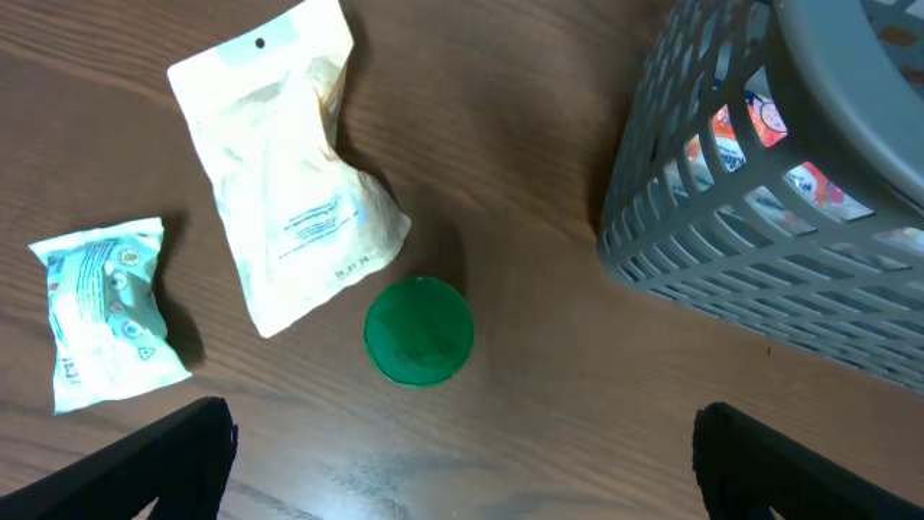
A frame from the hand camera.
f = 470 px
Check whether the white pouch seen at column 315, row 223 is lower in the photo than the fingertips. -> No
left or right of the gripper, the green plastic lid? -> Left
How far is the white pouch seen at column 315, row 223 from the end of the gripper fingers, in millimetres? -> Approximately 263 mm
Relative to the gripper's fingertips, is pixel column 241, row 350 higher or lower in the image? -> Higher
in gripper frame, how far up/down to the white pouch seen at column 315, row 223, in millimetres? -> Down: 49 mm
